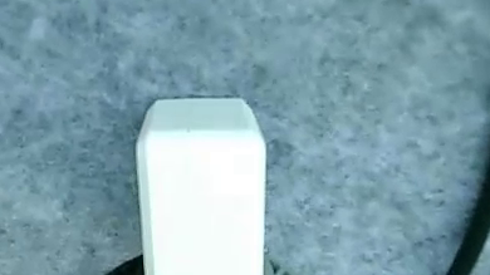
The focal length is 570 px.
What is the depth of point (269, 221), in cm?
12.8
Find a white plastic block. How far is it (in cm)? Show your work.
Pixel: (201, 220)
Edge pixels: (142, 242), (263, 242)
Size in the image = 263 − 142 = 121 px
True size ≈ 2.2 cm
Depth = focal length × true size / size in the image = 570 × 2.2 / 121 = 10.4 cm
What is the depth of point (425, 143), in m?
0.118
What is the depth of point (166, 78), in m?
0.114
